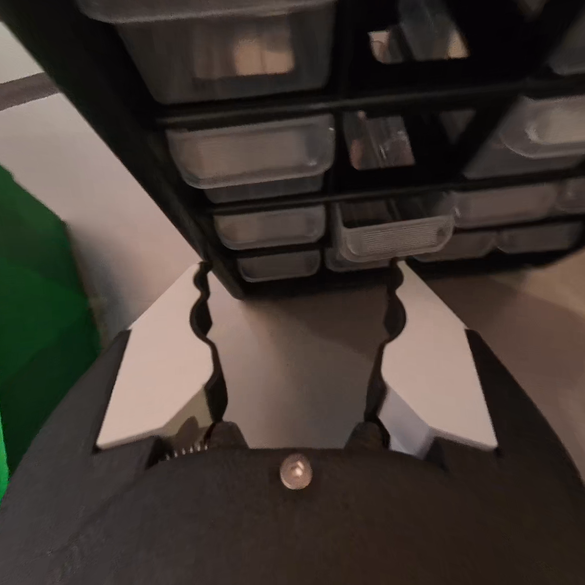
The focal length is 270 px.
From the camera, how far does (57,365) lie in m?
0.158

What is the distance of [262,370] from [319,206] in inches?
5.33

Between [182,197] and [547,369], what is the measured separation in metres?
0.276

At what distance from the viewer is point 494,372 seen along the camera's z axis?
0.071 metres

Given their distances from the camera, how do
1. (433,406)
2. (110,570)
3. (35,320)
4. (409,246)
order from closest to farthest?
1. (110,570)
2. (433,406)
3. (409,246)
4. (35,320)

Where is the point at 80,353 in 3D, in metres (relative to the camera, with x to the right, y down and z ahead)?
(-0.144, 0.041, 0.187)

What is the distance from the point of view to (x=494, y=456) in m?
0.055

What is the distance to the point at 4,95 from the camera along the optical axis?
32.0cm

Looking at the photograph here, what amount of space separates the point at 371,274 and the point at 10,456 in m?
0.216

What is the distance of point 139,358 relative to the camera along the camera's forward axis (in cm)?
7.8

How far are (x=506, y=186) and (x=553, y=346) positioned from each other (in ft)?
0.520

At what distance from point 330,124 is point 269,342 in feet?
0.537

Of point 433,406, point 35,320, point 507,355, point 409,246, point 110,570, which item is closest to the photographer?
point 110,570

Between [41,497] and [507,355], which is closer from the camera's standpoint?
[41,497]

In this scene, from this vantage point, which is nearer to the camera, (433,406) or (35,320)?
(433,406)

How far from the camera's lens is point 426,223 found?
0.127m

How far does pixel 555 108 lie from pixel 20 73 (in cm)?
53.4

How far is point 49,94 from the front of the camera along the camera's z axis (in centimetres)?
31.9

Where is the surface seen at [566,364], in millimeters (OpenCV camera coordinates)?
(212, 55, 201)

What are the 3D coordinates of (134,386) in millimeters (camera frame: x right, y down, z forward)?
(-40, 24, 70)

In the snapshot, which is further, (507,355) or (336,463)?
(507,355)

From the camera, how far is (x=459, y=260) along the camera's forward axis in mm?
209

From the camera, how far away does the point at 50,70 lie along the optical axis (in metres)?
0.061
